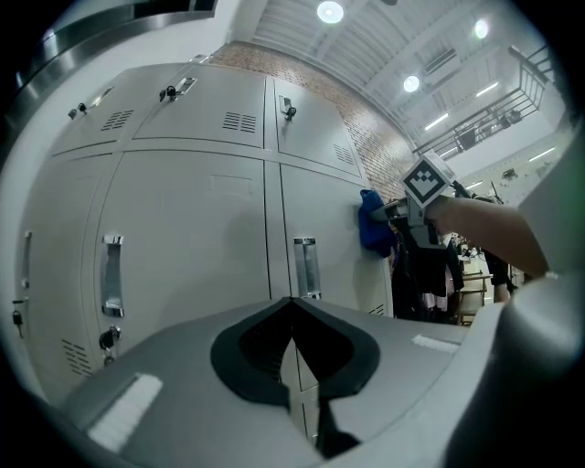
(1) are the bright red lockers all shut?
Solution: the lockers look shut, but they're light grey, not bright red.
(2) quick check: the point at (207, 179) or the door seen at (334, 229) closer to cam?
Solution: point at (207, 179)
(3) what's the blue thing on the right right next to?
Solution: it's next to the other gripper that someone is holding, by the edge of the lockers.
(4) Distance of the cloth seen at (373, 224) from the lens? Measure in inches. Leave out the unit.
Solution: 11.8
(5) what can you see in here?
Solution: there are grey lockers with keys and handles, a brick wall, ceiling lights, a railing, an arm holding a gripper with a black and white marker, a blue item and some hanging clothes.
